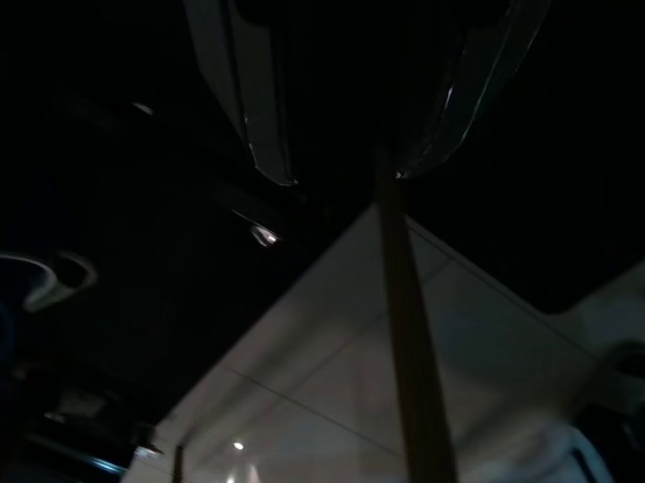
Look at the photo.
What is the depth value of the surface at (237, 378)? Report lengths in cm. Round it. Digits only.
108
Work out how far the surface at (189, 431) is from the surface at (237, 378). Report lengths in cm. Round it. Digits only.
27
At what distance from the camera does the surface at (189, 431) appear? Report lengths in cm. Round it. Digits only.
122
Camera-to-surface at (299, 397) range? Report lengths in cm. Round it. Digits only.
112
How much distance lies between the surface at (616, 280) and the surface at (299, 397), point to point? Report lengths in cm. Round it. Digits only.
72
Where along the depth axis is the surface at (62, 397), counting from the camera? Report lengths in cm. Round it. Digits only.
104
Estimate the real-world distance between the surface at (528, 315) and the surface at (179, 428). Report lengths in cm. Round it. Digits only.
90
